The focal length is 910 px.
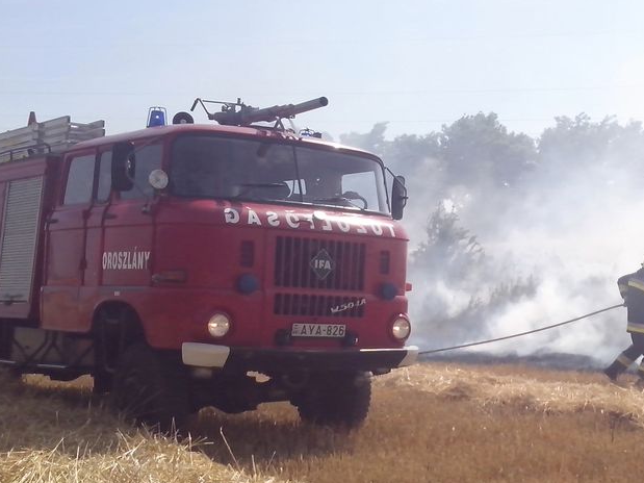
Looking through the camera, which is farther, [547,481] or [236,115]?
[236,115]

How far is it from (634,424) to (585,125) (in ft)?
157

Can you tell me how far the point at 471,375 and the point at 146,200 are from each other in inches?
242

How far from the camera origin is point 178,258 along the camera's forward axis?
743 centimetres

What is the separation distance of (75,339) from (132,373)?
4.73ft

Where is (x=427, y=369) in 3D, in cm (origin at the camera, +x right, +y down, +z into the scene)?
(155, 188, 1339)

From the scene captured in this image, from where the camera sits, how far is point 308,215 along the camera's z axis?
783 centimetres

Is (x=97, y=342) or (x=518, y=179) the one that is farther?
(x=518, y=179)

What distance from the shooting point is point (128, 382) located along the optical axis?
7.90 m

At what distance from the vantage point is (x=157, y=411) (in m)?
7.65

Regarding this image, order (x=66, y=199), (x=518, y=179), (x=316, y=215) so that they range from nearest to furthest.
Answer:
(x=316, y=215) < (x=66, y=199) < (x=518, y=179)

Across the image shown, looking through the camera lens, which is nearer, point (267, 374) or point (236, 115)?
point (267, 374)

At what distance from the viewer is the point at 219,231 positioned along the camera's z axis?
24.3 feet

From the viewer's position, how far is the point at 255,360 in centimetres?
740

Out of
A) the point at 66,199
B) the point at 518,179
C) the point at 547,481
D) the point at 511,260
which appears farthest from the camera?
the point at 518,179

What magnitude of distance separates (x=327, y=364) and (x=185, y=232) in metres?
1.62

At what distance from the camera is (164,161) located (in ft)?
25.5

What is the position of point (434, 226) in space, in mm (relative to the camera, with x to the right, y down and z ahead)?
(4104, -554, 33240)

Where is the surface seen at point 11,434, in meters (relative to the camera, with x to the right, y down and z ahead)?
(-2.28, 1.43, 6.93)

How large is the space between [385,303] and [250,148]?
182cm

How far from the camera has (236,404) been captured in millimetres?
8178

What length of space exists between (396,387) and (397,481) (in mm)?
5724

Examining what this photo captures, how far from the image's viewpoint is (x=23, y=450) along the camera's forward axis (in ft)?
21.0
